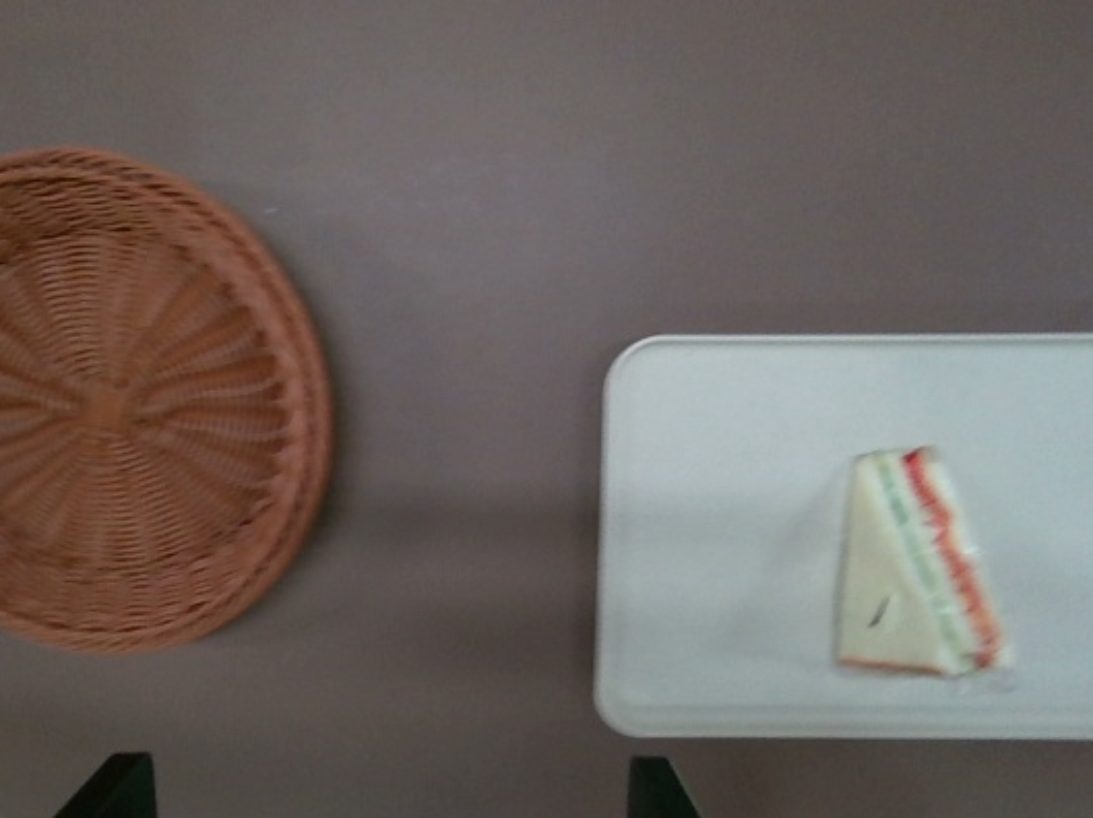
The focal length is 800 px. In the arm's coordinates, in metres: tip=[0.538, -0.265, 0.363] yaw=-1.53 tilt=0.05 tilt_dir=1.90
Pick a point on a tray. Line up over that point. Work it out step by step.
Tray: pixel (722, 538)
Spot straight below the gripper: (461, 486)
Offset right in the image ≈ 0.170 m
Offset up in the image ≈ -0.035 m
Image right, in the arm's axes = (cos(yaw), sin(yaw)) = (cos(-1.53), sin(-1.53)) = (0.041, -0.999)
Image up, in the arm's axes = (-sin(yaw), cos(yaw)) = (0.999, 0.041)
Move = offset right × image right + offset up × image up = 0.170 × (0.041, -0.999) + (-0.035) × (0.999, 0.041) = (-0.028, -0.171) m
Target = tip + move = (0.538, -0.265) + (-0.028, -0.171) = (0.510, -0.436) m
Length of the move = √((-0.028)² + (-0.171)²) = 0.173 m
Lined up before moving (within 0.02 m)? 0.173 ≥ 0.02, so no
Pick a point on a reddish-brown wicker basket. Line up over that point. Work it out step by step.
Reddish-brown wicker basket: pixel (83, 395)
Spot straight below the gripper: (461, 486)
Offset right in the image ≈ -0.238 m
Offset up in the image ≈ 0.063 m
Image right, in the arm's axes = (cos(yaw), sin(yaw)) = (cos(-1.53), sin(-1.53)) = (0.041, -0.999)
Image up, in the arm's axes = (-sin(yaw), cos(yaw)) = (0.999, 0.041)
Move = offset right × image right + offset up × image up = -0.238 × (0.041, -0.999) + 0.063 × (0.999, 0.041) = (0.053, 0.240) m
Target = tip + move = (0.538, -0.265) + (0.053, 0.240) = (0.591, -0.025) m
Length of the move = √(0.053² + 0.240²) = 0.246 m
Lined up before moving (within 0.02 m)? 0.246 ≥ 0.02, so no
